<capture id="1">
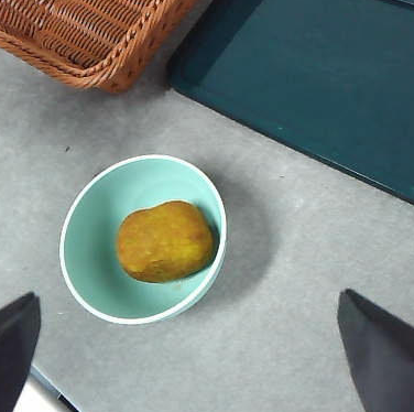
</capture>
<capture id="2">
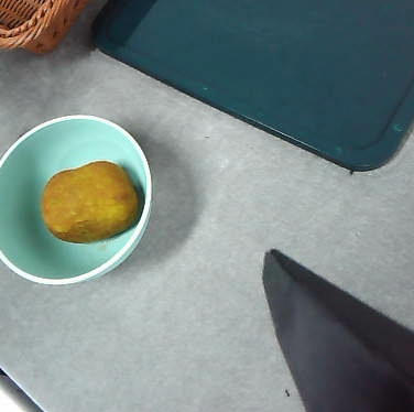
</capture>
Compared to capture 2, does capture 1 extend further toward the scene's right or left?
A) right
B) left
B)
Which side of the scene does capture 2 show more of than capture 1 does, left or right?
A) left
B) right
B)
